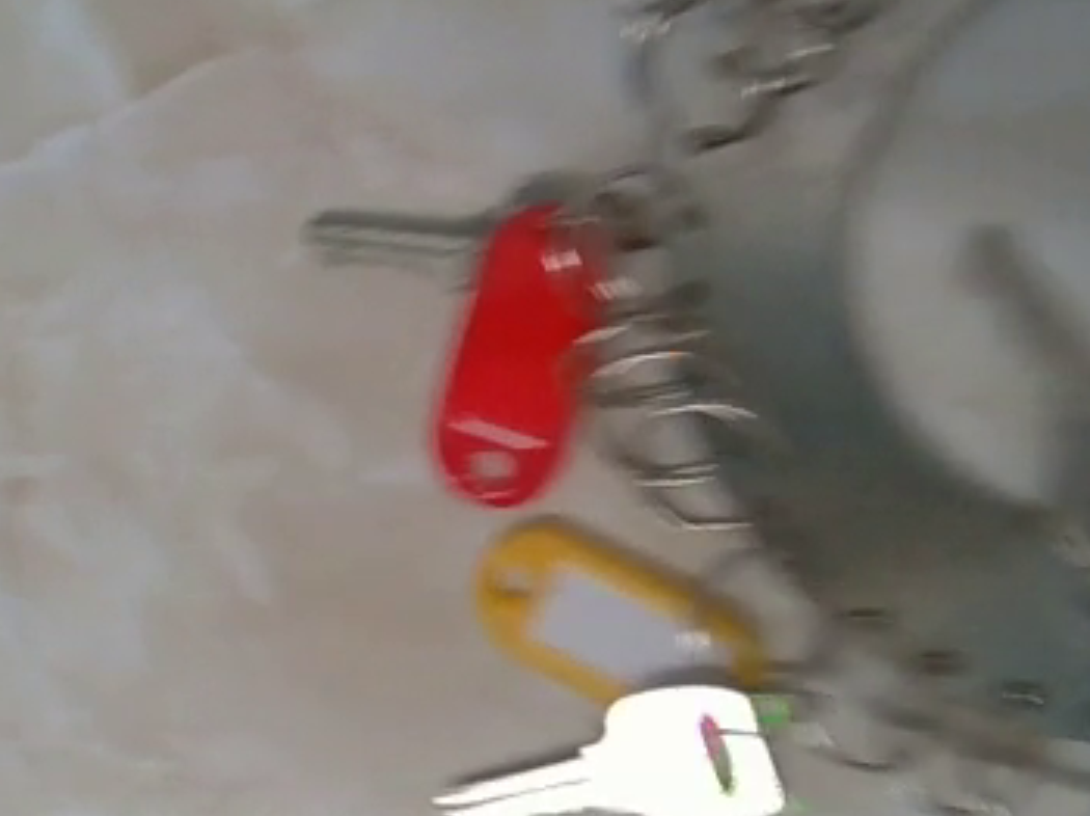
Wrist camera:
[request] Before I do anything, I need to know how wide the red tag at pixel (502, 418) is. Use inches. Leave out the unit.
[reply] 0.7
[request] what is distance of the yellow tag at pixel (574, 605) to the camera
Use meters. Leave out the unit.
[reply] 0.197
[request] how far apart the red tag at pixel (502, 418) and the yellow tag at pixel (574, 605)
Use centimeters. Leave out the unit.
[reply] 3.2
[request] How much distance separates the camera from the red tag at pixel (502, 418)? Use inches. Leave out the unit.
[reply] 7.7
